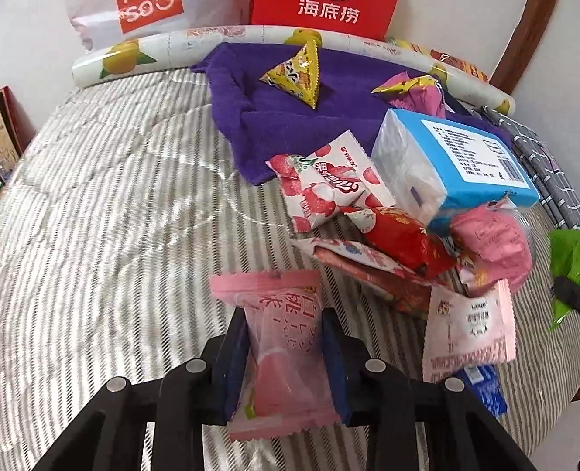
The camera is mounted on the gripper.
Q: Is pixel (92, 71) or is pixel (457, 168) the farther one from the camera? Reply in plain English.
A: Pixel (92, 71), I'd say.
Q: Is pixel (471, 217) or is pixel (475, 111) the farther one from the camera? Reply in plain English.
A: Pixel (475, 111), I'd say.
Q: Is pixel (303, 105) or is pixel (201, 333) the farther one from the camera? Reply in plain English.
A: Pixel (303, 105), I'd say.
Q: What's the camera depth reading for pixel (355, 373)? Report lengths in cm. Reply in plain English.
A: It's roughly 7.1 centimeters from the lens.
